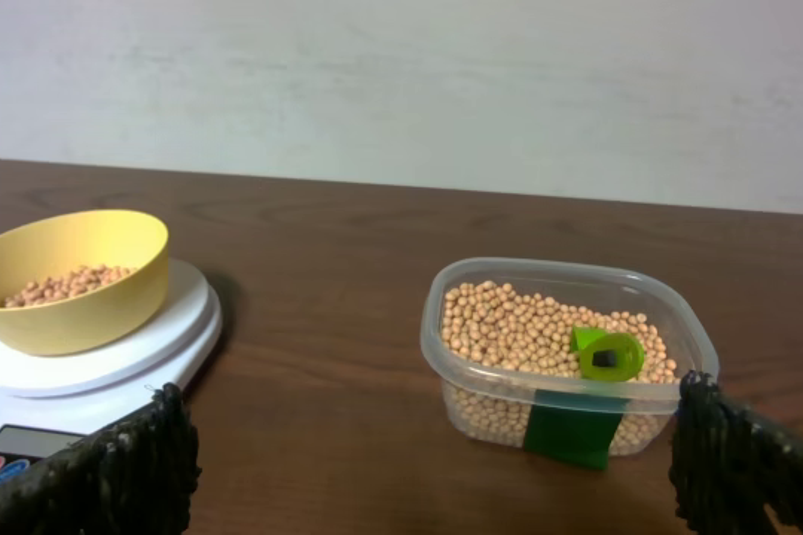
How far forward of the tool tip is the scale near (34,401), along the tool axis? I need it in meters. 0.144
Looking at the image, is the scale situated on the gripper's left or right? left
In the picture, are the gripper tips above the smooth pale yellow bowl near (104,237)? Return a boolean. False
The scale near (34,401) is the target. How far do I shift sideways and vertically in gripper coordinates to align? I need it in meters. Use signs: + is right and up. -0.226, -0.115
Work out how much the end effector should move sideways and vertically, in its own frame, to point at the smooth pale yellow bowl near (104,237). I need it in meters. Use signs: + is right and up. -0.237, -0.056
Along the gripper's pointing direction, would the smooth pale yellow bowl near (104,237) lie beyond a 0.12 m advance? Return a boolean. True
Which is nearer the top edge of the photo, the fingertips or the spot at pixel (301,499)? The fingertips
